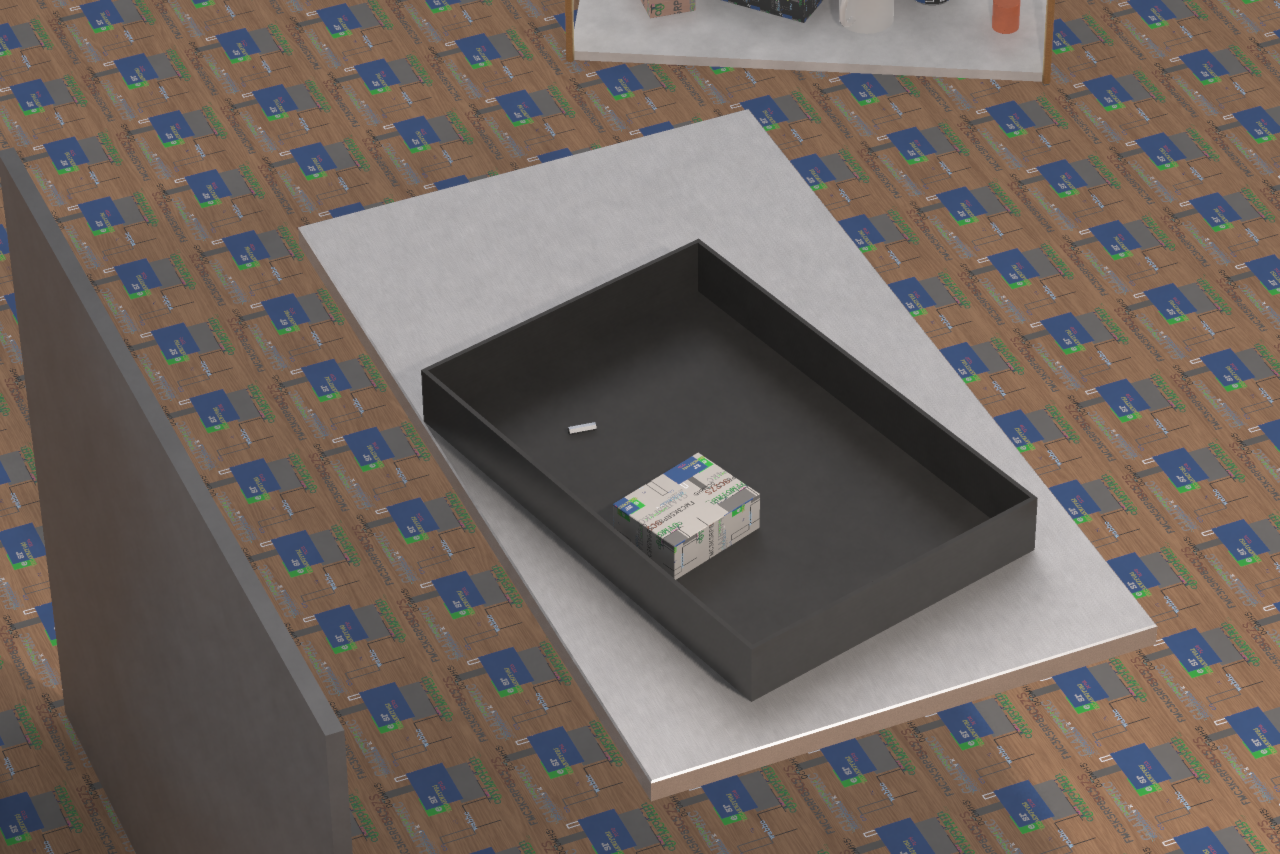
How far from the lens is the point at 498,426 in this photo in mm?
5196

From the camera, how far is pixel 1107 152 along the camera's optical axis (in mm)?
6747

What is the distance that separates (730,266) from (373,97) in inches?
65.96

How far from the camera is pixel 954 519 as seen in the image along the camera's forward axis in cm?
506.3

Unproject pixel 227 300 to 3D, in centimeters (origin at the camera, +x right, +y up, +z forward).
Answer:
(-58.7, 18.0, 648.8)

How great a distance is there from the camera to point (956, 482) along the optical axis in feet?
16.704

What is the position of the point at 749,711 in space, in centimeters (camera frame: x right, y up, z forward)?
(11.6, -30.1, 482.8)

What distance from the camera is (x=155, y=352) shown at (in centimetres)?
639.7

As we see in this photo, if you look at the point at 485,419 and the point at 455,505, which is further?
the point at 455,505

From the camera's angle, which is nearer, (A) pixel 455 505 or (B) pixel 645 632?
(B) pixel 645 632

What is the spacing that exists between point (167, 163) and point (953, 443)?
6.641 ft

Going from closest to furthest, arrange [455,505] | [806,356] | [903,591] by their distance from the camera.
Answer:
[903,591] → [806,356] → [455,505]

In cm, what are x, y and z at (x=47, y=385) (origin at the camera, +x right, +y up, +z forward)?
(-69.7, 4.9, 535.6)

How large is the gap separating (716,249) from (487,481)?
19.83 inches

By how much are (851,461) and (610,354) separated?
13.27 inches

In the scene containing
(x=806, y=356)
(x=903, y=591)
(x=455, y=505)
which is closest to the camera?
(x=903, y=591)

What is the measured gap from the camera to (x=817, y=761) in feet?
18.839

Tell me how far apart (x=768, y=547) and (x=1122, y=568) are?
1112mm

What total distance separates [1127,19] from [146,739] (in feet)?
7.686

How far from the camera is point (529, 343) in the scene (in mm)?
5247

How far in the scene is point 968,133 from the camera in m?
6.787

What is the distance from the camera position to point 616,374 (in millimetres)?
5268
